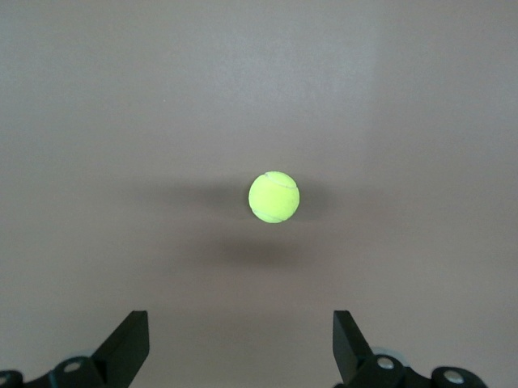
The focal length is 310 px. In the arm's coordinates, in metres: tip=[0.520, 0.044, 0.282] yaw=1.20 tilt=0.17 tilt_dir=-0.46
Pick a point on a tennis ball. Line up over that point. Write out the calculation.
Tennis ball: pixel (273, 197)
Going straight down, the gripper lands at: (255, 198)
Offset right in the image ~ 0.023 m
Offset up in the image ~ 0.002 m
Image right, in the arm's axes = (cos(yaw), sin(yaw)) = (cos(1.20), sin(1.20)) = (0.362, 0.932)
Image up, in the arm's axes = (-sin(yaw), cos(yaw)) = (-0.932, 0.362)
Move = offset right * image right + offset up * image up = 0.023 * (0.362, 0.932) + 0.002 * (-0.932, 0.362) = (0.006, 0.022) m
Target = tip + move = (0.520, 0.044) + (0.006, 0.022) = (0.526, 0.066) m
Distance to move = sqrt(0.006**2 + 0.022**2) = 0.023 m
Lined up already (within 0.02 m)? 0.023 >= 0.02, so no
